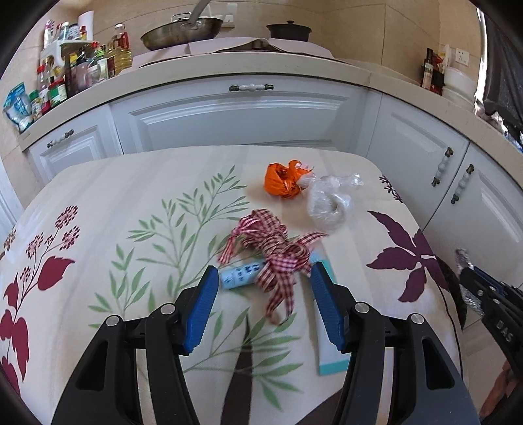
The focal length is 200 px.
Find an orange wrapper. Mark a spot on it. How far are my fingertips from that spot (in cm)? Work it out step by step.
Where the fingertips would meet: pixel (263, 271), depth ≈ 13.1 cm
Orange wrapper: pixel (280, 179), depth ≈ 20.8 cm
Ahead = object depth − fingertip depth = 20.8 − 13.1 = 7.7 cm
Right of the fingertips ≈ 1.7 cm
Down from the fingertips ≈ -7.7 cm
Total distance = √(ahead² + right² + down²) = √(7.7² + 1.7² + (-7.7)²) = 11.0 cm
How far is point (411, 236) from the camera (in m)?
0.188
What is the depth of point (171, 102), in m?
0.415
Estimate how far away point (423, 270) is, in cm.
15.4
